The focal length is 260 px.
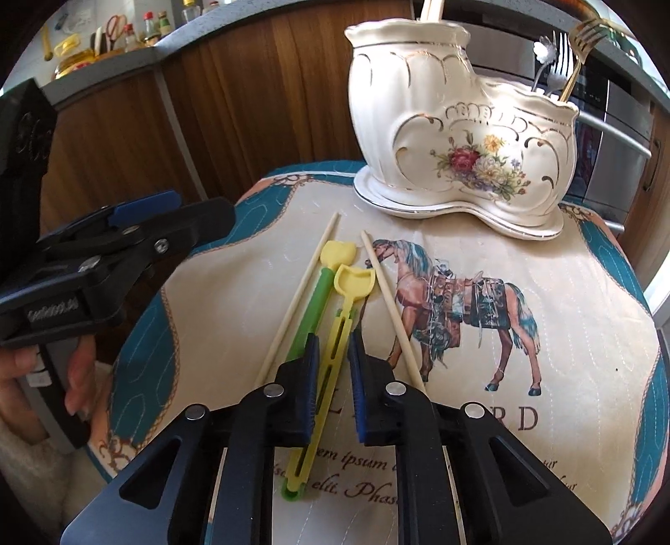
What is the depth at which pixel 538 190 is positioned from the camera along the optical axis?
119mm

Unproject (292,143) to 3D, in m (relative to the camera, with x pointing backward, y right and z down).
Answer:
(-0.415, -0.077, -0.239)

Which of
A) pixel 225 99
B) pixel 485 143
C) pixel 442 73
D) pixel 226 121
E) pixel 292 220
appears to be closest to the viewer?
pixel 442 73

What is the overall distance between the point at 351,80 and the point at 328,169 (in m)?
0.134

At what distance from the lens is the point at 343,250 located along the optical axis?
0.590 feet

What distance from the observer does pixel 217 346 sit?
0.142 metres

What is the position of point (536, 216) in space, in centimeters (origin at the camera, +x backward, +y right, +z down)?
(-14.0, 14.4, -4.3)

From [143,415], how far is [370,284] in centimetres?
17.0

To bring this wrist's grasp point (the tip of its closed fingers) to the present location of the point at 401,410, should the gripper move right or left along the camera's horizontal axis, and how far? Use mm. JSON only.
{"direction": "right", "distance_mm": 19}

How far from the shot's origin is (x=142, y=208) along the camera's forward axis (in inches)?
5.49

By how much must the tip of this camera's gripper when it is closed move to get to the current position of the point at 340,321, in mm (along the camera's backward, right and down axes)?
(-13, 2, -12)

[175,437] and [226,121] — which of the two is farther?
[226,121]

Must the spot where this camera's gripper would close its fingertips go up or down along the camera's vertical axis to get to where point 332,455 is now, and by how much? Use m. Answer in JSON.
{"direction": "down", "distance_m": 0.043}

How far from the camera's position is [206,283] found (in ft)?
0.591

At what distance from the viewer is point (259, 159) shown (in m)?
0.448

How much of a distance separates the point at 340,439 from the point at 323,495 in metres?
0.029

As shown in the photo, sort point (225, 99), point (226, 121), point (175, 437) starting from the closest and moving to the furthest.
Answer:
point (175, 437)
point (225, 99)
point (226, 121)

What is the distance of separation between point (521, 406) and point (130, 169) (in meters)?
0.569

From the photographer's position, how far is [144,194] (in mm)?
364

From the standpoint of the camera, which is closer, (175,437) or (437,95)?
(175,437)

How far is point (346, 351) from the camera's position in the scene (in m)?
0.132

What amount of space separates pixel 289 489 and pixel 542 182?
0.698 ft

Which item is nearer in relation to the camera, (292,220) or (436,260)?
(436,260)

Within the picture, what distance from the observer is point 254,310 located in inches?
6.19

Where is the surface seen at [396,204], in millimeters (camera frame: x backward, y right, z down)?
(-180, 44, -53)

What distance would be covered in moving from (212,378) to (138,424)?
6.6cm

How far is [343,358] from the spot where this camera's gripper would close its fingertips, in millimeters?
6
